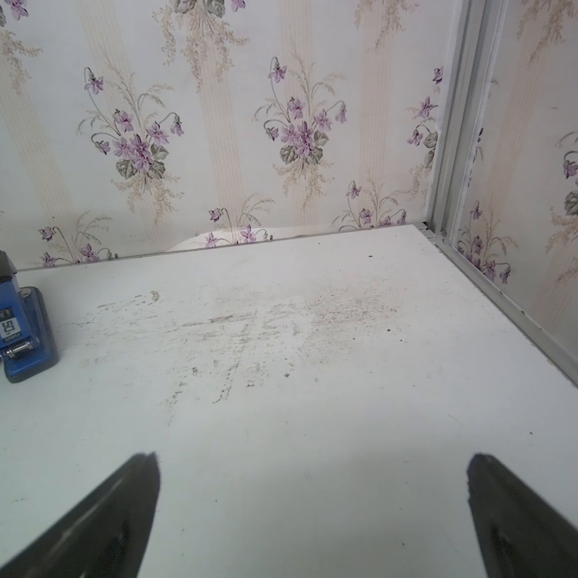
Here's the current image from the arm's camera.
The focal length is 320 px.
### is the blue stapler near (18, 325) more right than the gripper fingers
No

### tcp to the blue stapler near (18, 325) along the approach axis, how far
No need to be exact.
Approximately 17 cm.

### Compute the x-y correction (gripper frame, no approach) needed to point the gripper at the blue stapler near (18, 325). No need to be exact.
25 cm to the left, 6 cm down.

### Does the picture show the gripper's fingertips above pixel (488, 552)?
Yes.

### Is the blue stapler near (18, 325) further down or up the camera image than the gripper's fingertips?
Up.

